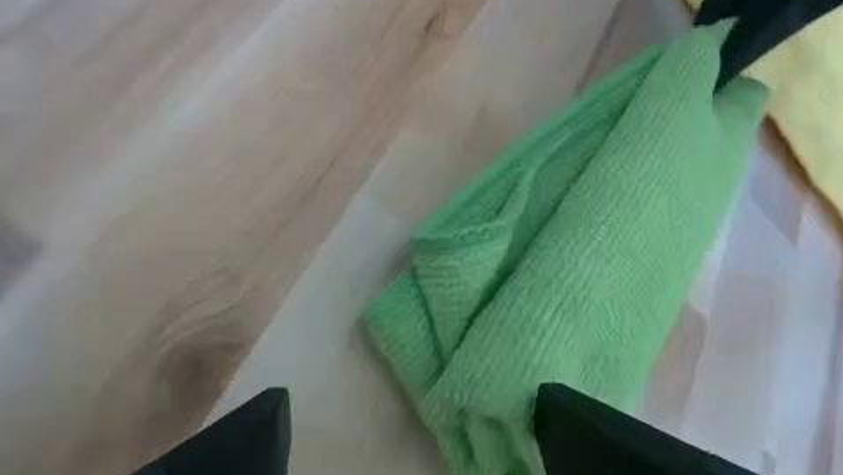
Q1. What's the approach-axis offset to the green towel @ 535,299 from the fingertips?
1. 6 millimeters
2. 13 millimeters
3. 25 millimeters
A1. 3.

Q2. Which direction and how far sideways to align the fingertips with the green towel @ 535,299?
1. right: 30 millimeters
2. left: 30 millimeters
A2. 1.

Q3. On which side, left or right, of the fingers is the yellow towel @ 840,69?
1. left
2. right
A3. 2.

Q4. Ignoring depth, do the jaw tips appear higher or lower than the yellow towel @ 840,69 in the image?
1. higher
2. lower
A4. 2.

